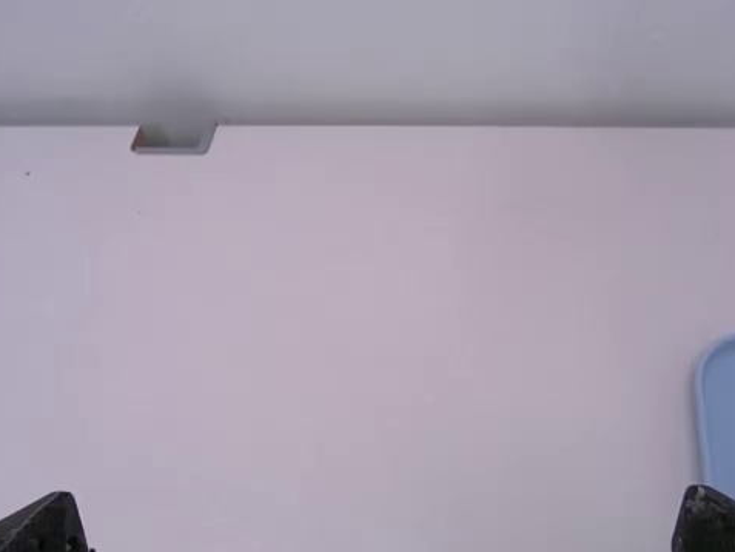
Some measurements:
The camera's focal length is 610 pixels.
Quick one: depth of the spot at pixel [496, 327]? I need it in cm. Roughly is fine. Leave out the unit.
36

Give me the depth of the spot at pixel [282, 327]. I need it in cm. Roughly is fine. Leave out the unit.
38

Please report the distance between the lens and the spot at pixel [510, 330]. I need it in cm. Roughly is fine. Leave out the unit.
36

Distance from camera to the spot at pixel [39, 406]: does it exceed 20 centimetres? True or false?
true

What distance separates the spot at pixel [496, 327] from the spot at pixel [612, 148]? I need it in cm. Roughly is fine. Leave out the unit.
17

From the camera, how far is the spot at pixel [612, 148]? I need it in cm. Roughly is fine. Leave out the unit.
43

